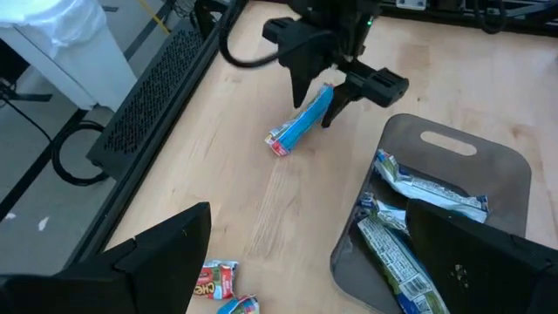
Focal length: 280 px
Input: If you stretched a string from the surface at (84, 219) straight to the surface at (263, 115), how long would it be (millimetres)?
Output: My estimate is 1181 mm.
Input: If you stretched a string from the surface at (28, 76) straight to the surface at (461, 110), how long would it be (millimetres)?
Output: My estimate is 2290 mm.
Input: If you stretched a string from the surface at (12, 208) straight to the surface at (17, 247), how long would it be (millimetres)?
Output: My estimate is 204 mm.
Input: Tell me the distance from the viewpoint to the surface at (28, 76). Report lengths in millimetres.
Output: It's about 1721 mm away.
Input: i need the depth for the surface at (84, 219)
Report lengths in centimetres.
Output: Maybe 119.9 cm.
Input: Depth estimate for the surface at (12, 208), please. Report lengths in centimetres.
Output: It's roughly 124.8 cm from the lens.
